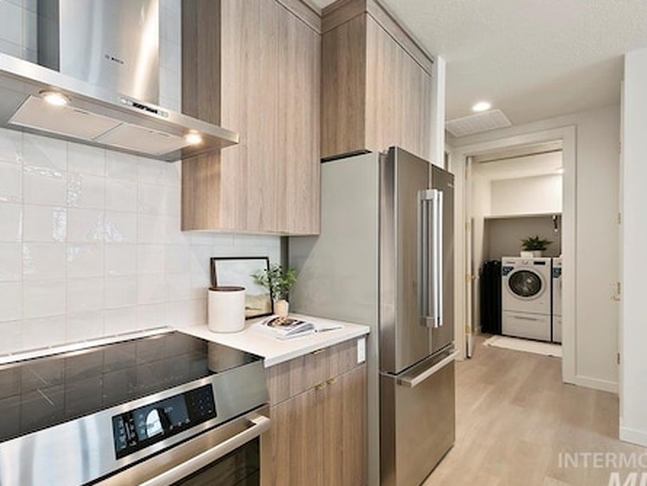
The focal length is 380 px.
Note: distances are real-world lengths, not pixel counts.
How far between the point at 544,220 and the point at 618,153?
2990mm

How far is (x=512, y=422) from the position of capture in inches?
122

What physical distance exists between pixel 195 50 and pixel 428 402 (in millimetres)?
2188

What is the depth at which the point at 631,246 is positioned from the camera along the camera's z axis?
2865mm

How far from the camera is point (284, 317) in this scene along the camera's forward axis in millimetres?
1942

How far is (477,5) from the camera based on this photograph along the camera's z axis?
2.18 m

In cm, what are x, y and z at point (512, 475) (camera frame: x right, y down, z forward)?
(105, 131, 240)

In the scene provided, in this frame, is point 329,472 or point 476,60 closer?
point 329,472

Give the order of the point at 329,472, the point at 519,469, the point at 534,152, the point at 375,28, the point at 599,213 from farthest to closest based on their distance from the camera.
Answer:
the point at 534,152 → the point at 599,213 → the point at 519,469 → the point at 375,28 → the point at 329,472

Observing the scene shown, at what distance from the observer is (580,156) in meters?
4.01

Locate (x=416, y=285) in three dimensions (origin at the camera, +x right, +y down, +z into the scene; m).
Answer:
(0.47, 0.22, 2.11)

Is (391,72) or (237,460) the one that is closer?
(237,460)

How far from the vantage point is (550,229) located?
21.7ft

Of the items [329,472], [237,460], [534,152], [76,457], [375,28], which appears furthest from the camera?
[534,152]

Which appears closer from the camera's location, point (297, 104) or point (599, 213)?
point (297, 104)

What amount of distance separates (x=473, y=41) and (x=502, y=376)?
320 centimetres

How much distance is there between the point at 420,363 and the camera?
2162mm

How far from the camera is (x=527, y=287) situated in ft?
19.4

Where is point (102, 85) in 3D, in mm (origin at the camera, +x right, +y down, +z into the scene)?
(-776, -554, 1227)

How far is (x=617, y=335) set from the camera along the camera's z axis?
12.7ft

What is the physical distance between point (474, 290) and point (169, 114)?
5453 millimetres

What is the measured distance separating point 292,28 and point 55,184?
4.61 feet

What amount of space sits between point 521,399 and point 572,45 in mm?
2759
